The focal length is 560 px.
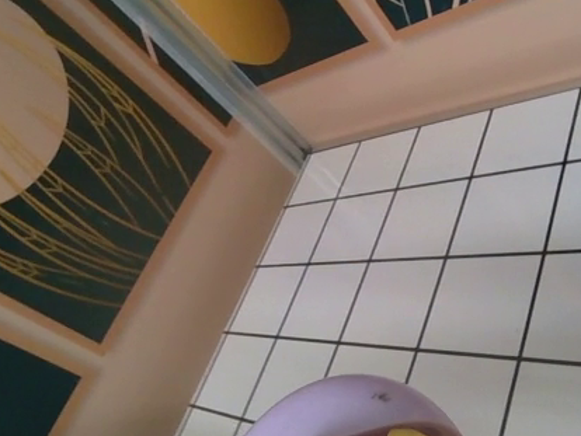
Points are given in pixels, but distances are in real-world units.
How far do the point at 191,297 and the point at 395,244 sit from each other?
1.017 feet

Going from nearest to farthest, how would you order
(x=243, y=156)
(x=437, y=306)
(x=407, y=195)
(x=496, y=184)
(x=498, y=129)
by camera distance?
(x=437, y=306) < (x=496, y=184) < (x=498, y=129) < (x=407, y=195) < (x=243, y=156)

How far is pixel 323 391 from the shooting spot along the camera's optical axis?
9.9 cm

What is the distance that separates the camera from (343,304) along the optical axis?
1.959ft

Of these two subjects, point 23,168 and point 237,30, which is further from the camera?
point 237,30

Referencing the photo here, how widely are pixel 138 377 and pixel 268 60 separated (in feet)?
1.487

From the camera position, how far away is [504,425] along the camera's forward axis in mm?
392

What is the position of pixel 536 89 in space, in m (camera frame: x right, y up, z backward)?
(0.268, 0.141, -0.595)

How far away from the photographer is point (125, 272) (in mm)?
717

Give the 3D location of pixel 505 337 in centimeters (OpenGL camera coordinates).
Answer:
(17.8, -9.8, -43.8)

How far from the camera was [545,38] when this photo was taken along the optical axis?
22.25 inches

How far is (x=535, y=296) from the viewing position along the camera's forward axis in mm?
441

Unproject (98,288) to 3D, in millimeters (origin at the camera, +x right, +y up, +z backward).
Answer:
(-234, -87, -694)

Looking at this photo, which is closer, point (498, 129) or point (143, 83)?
point (498, 129)

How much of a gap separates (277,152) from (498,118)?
0.380m

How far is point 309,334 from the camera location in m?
0.607

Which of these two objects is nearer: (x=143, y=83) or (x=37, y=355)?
(x=37, y=355)

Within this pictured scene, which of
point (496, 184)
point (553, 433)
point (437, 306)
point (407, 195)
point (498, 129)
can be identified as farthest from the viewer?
point (407, 195)

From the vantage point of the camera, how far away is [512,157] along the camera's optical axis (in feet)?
1.821

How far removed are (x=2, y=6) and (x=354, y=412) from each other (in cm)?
71.0

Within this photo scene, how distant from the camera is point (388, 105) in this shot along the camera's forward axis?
74.9 cm

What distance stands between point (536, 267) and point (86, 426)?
538 mm

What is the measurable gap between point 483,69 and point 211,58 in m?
0.376
